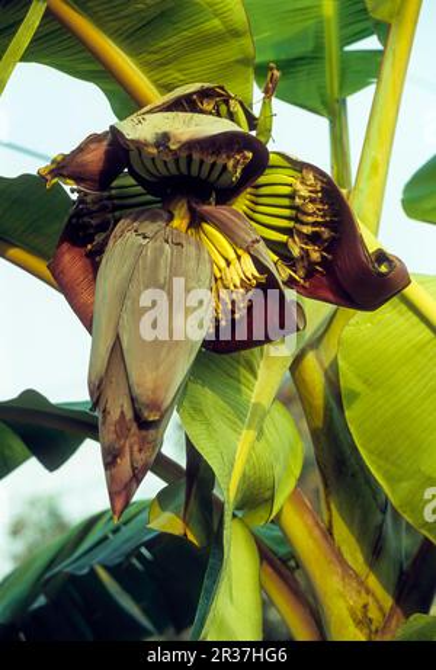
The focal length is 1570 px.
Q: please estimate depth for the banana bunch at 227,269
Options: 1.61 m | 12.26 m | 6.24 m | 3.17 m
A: 1.61 m
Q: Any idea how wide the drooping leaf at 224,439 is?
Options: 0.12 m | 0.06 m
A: 0.12 m
